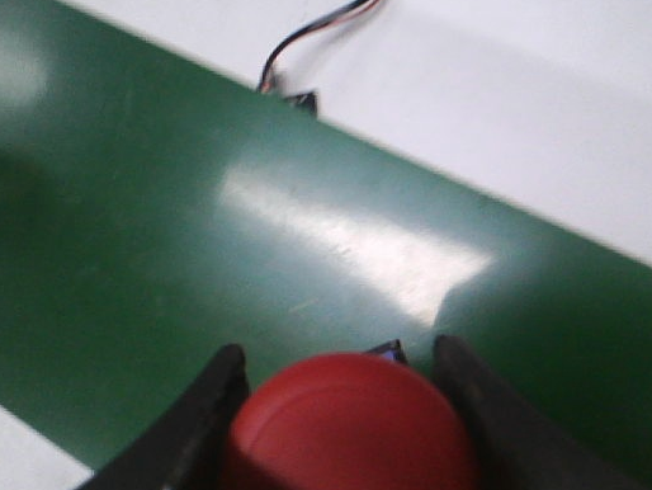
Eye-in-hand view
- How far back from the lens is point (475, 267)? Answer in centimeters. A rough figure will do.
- 21 centimeters.
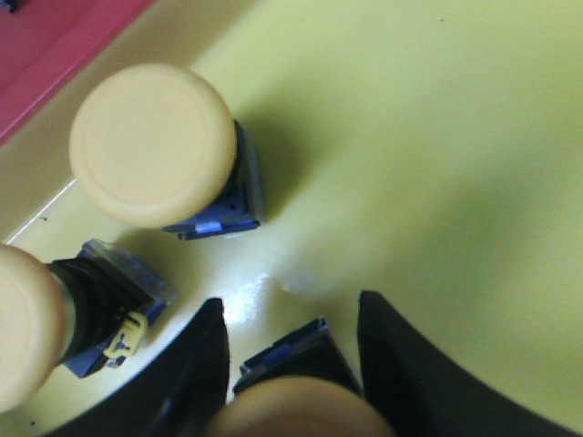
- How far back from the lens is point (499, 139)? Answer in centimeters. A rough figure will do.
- 16 centimeters.
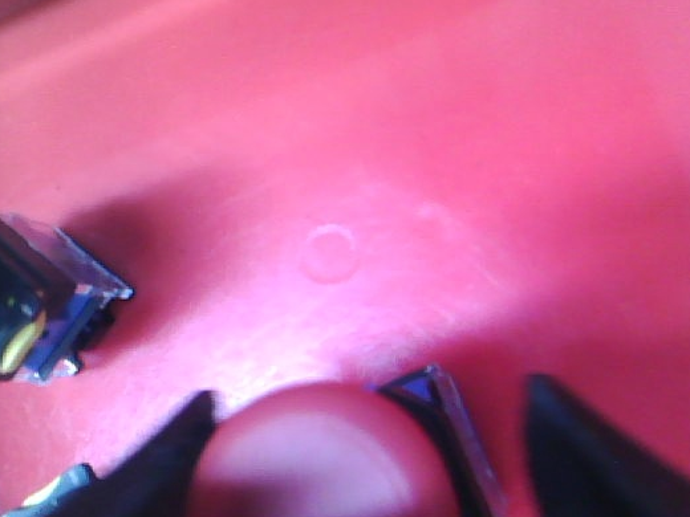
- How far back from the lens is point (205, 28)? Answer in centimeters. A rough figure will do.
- 19 centimeters.
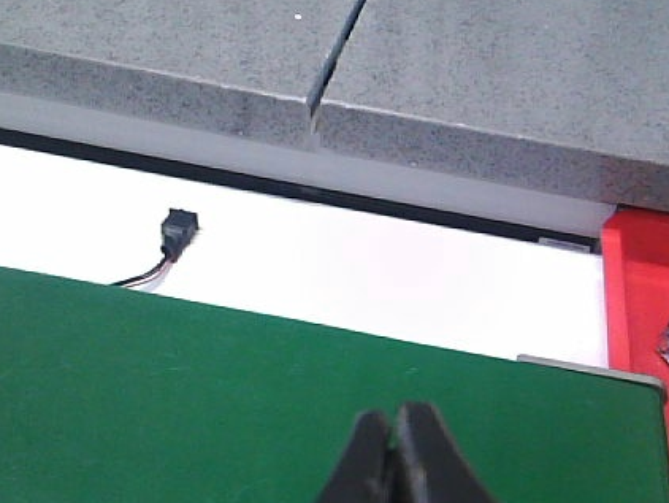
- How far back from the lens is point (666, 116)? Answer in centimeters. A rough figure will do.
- 54 centimeters.
